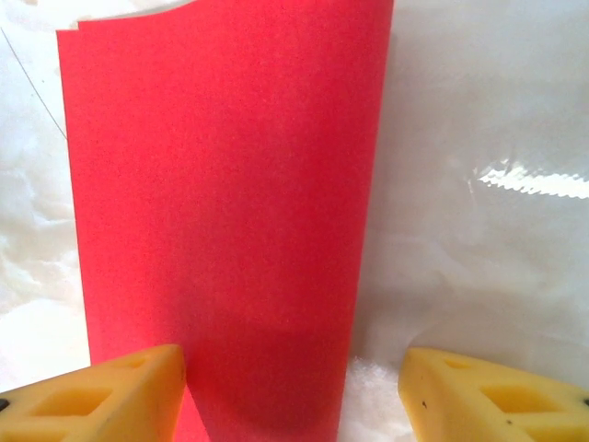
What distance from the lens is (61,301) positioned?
116 mm

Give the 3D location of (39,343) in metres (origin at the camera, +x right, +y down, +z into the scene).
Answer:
(-0.089, 0.041, 0.124)

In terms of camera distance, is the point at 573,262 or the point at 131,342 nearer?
the point at 573,262

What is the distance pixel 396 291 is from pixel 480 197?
0.092 feet

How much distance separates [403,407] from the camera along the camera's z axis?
9.2 centimetres

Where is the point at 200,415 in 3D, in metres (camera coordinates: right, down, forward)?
(-0.027, 0.055, 0.104)

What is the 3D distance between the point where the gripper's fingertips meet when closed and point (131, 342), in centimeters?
5.2

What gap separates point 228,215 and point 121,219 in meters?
0.035

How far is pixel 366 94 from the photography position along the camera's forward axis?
0.238 feet

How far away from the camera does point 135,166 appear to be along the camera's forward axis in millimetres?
93

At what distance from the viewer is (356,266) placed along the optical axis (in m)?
0.085

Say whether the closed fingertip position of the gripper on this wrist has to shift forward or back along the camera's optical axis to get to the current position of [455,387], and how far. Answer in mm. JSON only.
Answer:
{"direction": "back", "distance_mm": 25}

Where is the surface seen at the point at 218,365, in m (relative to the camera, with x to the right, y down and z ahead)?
(-0.020, 0.038, 0.097)

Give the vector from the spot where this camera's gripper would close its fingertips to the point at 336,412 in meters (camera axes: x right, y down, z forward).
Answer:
(0.010, 0.015, 0.003)

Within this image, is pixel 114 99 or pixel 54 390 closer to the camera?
pixel 54 390

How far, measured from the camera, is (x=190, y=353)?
10.0 centimetres

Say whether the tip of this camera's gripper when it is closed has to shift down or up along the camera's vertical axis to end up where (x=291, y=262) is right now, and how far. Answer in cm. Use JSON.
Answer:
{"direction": "up", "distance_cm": 2.7}

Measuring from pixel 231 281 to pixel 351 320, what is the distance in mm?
31

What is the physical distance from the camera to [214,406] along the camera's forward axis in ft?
0.331

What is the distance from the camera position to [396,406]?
9.3 cm

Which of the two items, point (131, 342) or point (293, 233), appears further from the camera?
point (131, 342)

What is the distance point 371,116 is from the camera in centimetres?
7.5

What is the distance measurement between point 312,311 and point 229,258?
0.077 feet

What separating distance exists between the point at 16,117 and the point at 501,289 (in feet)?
0.448

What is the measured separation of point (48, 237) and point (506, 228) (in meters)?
0.126
